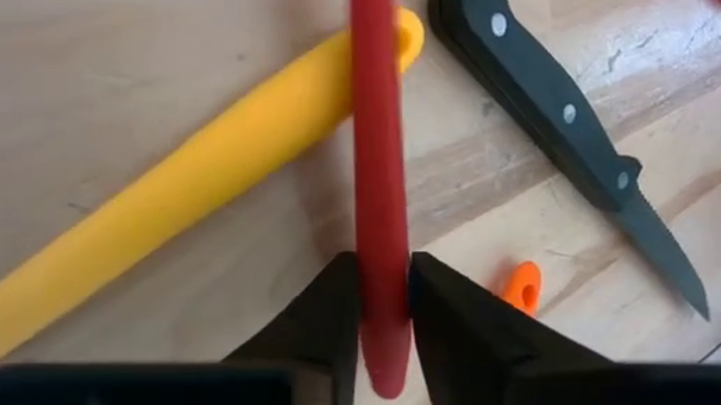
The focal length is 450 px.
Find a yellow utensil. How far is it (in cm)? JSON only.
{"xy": [289, 112], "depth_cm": 9.4}
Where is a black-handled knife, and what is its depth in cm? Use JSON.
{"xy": [513, 66], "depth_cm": 12.3}
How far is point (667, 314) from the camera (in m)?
0.208
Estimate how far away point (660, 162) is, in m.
0.189
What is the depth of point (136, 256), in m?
0.087
